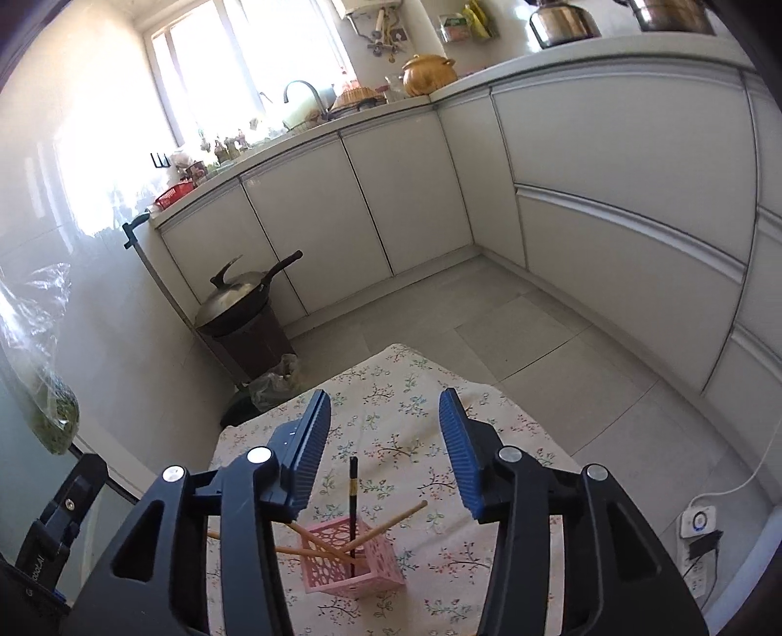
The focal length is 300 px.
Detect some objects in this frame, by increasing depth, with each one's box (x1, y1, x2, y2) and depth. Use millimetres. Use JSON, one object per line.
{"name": "pink plastic basket", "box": [300, 517, 405, 599], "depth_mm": 215}
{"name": "clear plastic bag", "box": [248, 354, 301, 413], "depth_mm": 828}
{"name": "orange ceramic pot", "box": [403, 54, 457, 96], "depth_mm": 846}
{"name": "red plastic basket", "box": [155, 181, 195, 209], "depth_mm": 932}

